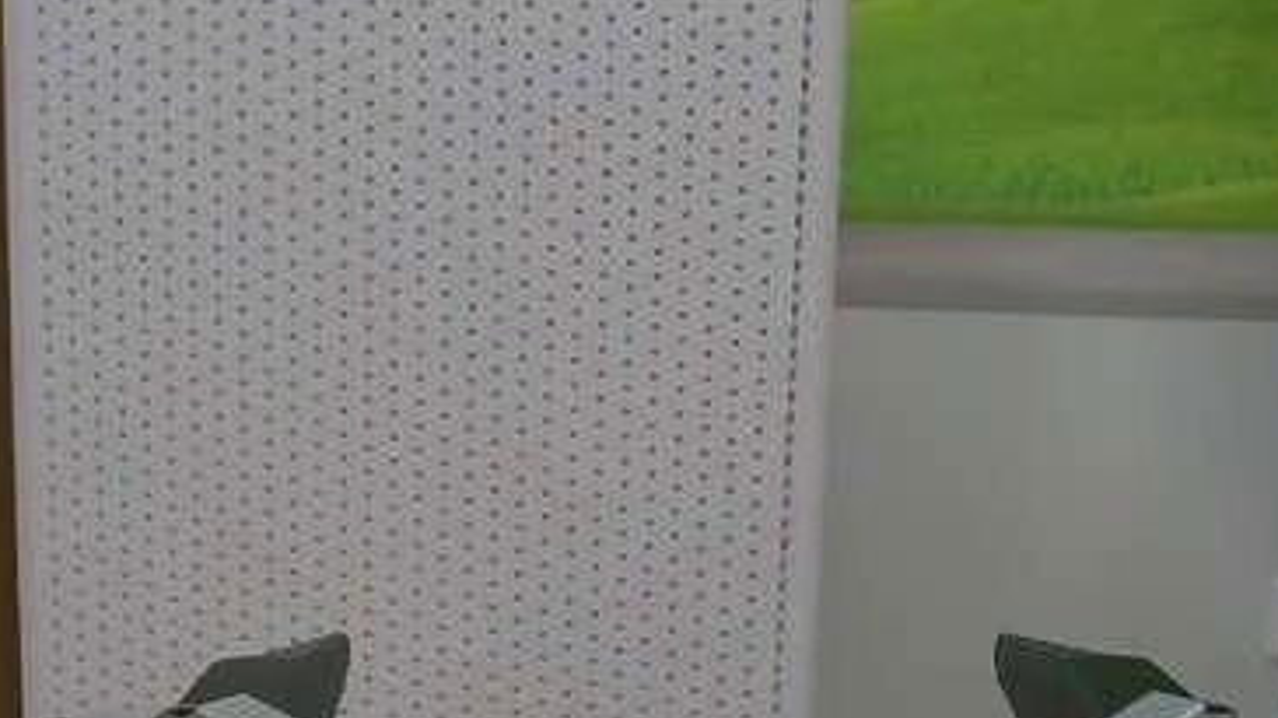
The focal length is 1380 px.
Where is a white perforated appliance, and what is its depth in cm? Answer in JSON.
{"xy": [425, 106], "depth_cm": 86.9}
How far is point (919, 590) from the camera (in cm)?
140.0
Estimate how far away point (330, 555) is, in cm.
91.7
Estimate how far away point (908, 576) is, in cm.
139.9
